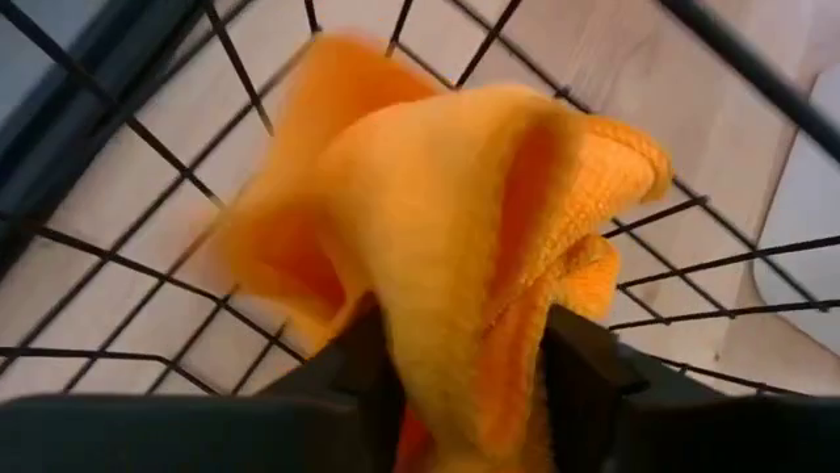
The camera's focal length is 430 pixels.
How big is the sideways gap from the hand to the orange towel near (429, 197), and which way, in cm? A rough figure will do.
1cm to the left.
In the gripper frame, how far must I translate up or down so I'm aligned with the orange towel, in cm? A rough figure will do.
4cm up.
